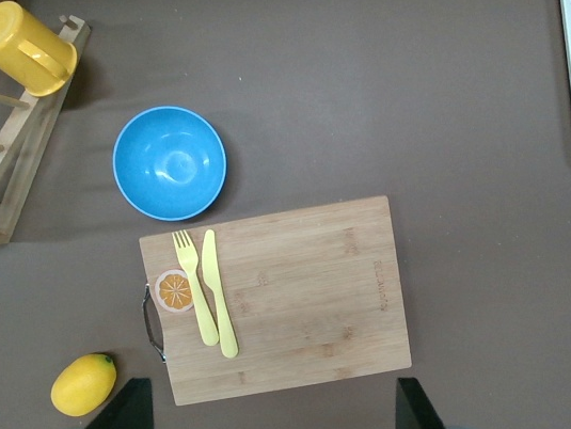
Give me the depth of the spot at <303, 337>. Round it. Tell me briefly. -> Close to 22 inches.
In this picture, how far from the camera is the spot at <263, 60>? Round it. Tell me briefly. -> About 21 inches from the camera.
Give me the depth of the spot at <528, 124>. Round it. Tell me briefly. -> Roughly 21 inches.
